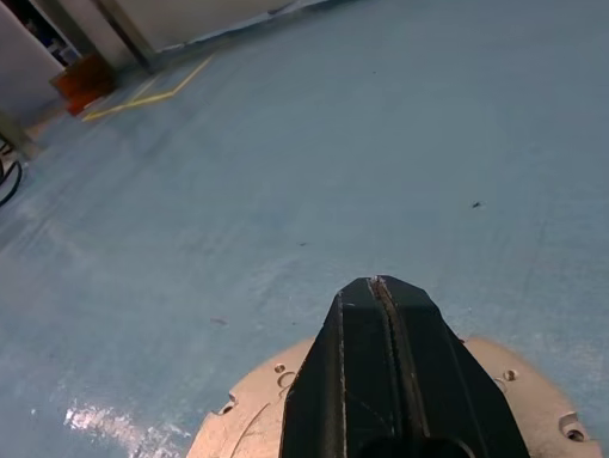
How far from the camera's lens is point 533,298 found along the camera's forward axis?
165 mm

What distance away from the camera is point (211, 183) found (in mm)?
368

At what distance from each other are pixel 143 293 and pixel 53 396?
0.08 m

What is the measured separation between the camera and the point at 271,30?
589 millimetres

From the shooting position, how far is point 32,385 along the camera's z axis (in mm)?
300

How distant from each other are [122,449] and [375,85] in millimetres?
280

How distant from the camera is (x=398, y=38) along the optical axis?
38.6cm

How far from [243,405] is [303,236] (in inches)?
6.02

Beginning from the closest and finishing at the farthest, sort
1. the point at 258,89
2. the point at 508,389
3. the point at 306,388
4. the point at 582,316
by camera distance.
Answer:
the point at 306,388 < the point at 508,389 < the point at 582,316 < the point at 258,89

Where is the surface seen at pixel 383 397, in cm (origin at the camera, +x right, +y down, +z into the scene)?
(1.1, 2.3, 6.3)

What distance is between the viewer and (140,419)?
22.4cm

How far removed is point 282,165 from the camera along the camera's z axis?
1.084ft

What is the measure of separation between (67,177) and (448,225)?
53.3cm

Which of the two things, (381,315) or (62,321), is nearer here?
(381,315)

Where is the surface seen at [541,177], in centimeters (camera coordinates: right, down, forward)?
(10.5, -2.3, 20.4)

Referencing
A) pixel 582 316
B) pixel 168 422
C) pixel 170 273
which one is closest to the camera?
pixel 582 316

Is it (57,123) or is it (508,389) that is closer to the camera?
(508,389)

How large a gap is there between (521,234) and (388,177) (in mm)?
87

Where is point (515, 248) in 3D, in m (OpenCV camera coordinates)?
(0.084, 0.008, 0.184)

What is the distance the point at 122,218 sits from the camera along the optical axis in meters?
0.41

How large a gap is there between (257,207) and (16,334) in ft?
0.73

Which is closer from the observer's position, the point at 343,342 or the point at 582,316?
the point at 343,342

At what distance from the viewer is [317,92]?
0.39 metres
